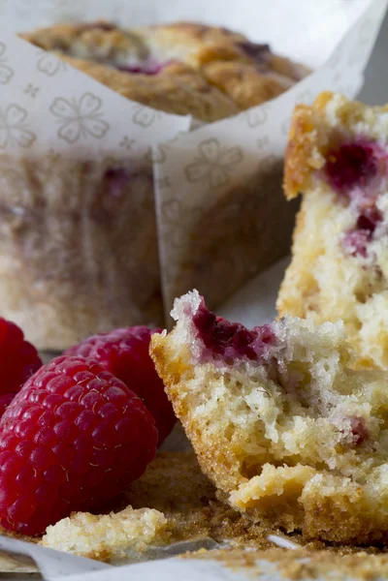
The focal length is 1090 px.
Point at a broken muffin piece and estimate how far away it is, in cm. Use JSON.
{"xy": [110, 534], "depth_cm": 14.9}
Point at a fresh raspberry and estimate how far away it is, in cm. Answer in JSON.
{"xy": [132, 369], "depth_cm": 17.9}
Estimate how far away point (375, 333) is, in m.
0.18
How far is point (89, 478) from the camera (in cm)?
15.7
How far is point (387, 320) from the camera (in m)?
0.18
